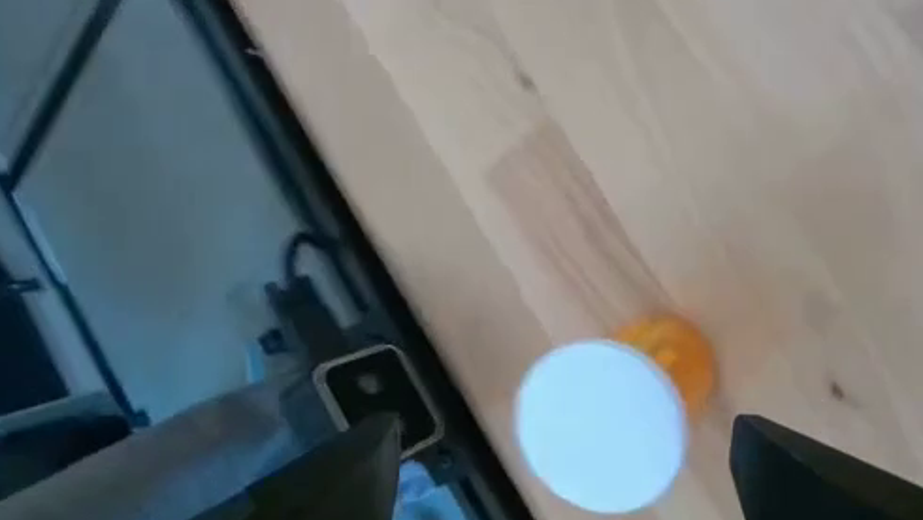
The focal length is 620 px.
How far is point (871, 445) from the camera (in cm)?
18.9
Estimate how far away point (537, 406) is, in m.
0.165
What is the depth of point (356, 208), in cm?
26.8
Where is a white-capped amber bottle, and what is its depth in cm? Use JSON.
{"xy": [603, 419], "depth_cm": 15.7}
